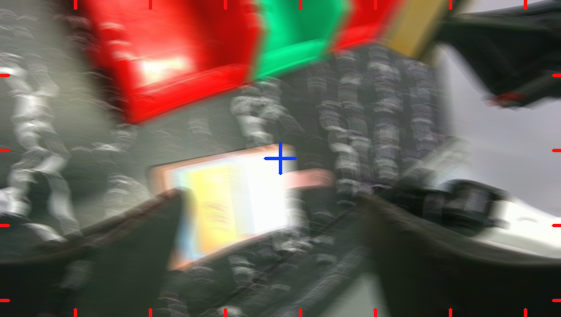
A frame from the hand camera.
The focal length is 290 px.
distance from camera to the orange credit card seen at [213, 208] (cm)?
I'd say 29.3 centimeters.
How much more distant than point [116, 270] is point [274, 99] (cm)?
Estimated 26.6 centimeters.
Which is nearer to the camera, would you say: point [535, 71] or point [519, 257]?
The closer one is point [519, 257].
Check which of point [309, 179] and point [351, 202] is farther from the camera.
It's point [351, 202].
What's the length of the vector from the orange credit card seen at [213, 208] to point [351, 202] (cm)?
My estimate is 24.6 centimeters.
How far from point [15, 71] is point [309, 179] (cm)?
That's roughly 30.1 centimeters.
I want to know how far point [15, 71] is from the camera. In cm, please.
I'd say 20.3 centimeters.
